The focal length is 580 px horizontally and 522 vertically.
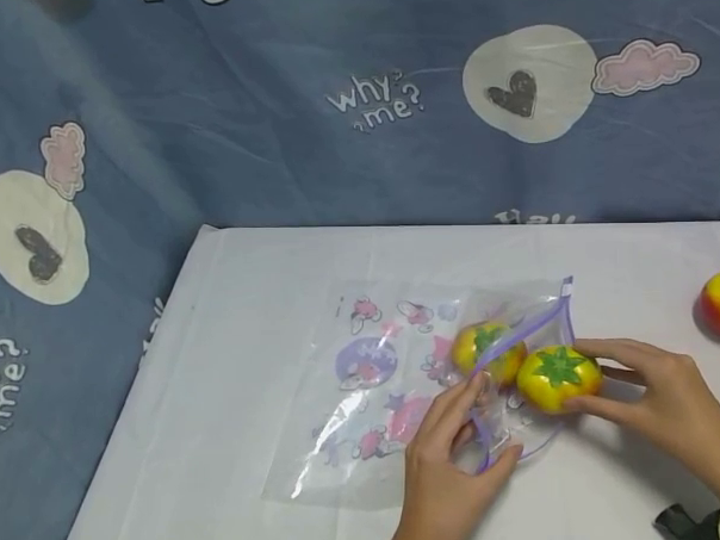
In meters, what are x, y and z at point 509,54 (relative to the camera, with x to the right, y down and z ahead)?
(0.126, -0.202, 0.473)

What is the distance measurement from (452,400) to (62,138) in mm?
458

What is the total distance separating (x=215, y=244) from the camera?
2.523ft

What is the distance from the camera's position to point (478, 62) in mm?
496

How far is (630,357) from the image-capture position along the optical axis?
0.424m

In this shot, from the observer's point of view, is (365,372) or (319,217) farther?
(319,217)

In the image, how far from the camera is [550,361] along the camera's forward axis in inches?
18.83

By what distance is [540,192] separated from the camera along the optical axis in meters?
0.626

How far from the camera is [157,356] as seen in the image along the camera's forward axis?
67.6 centimetres

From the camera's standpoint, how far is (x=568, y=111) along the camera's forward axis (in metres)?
0.524

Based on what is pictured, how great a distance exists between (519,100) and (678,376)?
0.300 metres

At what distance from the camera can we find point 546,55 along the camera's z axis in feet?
1.566

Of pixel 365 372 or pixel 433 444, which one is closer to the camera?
pixel 433 444

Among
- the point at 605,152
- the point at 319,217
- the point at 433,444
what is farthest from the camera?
the point at 319,217

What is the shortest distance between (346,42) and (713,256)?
0.443 meters

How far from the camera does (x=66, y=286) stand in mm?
554

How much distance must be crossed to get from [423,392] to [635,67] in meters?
0.394

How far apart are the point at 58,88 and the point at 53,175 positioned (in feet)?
0.316

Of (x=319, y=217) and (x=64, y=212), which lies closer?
(x=64, y=212)

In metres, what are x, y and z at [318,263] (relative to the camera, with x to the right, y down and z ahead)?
(-0.046, -0.008, 0.705)

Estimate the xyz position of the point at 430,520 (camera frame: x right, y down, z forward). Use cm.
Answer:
(5.3, 20.7, 42.4)

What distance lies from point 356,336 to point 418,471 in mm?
218

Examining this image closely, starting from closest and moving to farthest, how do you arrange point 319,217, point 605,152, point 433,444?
point 433,444 < point 605,152 < point 319,217
